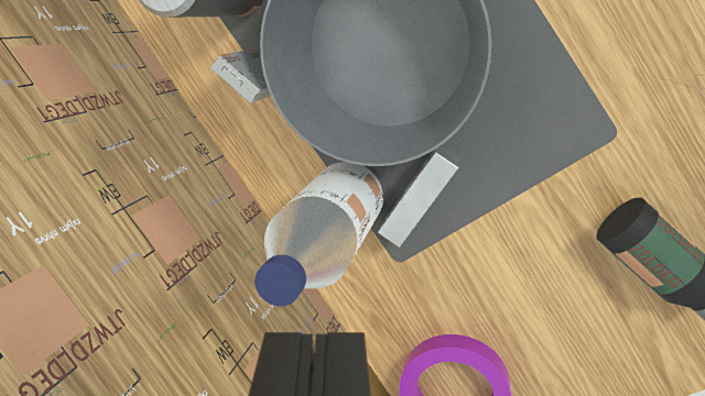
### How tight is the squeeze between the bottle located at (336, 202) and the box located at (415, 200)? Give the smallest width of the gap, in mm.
7

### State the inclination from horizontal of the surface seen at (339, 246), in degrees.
64

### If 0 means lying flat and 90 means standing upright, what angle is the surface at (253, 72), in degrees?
90

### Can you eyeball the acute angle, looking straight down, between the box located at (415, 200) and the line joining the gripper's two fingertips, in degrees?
57

